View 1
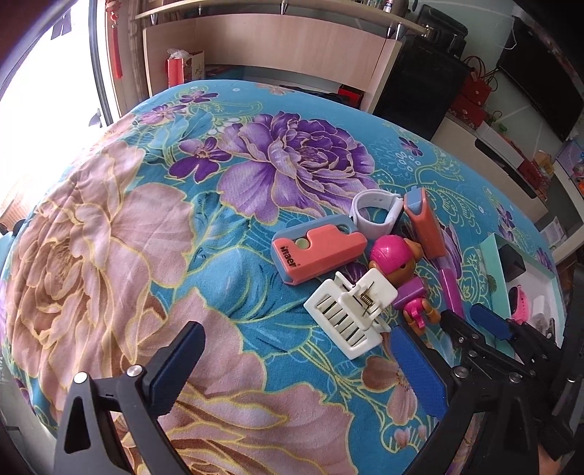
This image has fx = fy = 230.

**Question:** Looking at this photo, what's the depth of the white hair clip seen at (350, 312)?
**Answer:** About 121 millimeters from the camera.

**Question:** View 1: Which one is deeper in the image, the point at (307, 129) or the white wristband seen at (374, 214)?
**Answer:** The more distant is the point at (307, 129).

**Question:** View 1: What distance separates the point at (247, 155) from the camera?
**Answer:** I'd say 222 millimeters.

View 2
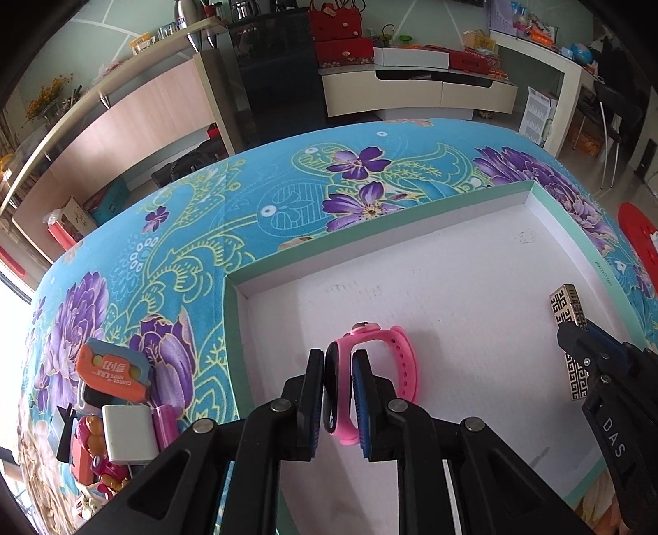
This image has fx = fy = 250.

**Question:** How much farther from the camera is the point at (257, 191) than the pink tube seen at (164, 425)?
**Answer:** That's about 109 millimeters.

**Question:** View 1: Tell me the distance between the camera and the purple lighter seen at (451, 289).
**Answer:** About 181 millimeters.

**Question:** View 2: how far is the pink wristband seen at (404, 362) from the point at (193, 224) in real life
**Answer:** Best guess: 235 millimeters.

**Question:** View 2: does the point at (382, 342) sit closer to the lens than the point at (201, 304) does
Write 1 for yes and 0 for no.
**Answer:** 1

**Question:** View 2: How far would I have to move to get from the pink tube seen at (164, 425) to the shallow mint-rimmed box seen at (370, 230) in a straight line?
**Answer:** Looks like 203 millimeters.

